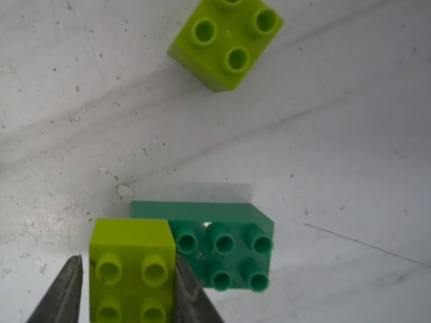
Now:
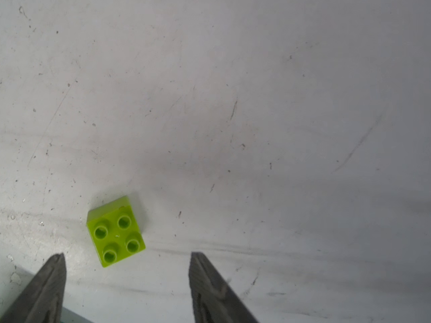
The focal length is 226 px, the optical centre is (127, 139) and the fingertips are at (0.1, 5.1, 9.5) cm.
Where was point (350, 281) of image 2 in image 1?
out of view
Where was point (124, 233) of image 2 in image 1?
[241, 8]
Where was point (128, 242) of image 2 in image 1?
[256, 18]
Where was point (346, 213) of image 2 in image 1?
out of view
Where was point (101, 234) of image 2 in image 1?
[207, 32]
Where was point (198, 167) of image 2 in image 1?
out of view
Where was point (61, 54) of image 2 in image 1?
out of view
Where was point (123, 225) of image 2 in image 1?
out of view
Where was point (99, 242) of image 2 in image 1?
[208, 49]
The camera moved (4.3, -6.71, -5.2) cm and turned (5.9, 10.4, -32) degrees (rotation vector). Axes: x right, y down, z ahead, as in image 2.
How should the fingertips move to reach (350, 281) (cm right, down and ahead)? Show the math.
Match in image 1: out of view, so can't triangulate
Depth ≈ 19.5 cm
Right of the camera ≈ 19.4 cm
Down from the camera ≈ 11.5 cm
From the fingertips = (right, down, depth) − fingertips = (19.4, 11.5, 19.5) − (0.1, 5.1, 9.5) = (19.3, 6.4, 10.0) cm
Would closing now pinch that exact spot? no
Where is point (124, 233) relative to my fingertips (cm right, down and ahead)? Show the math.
Match in image 1: (241, 8)
Lens distortion: small, but non-square pixels can throw off triangulation
Depth ≈ 14.9 cm
Right of the camera ≈ -0.2 cm
Down from the camera ≈ 5.8 cm
From the fingertips = (right, down, depth) − fingertips = (-0.2, 5.8, 14.9) − (0.1, 5.1, 9.5) = (-0.3, 0.7, 5.4) cm
Would closing now pinch that exact spot? no
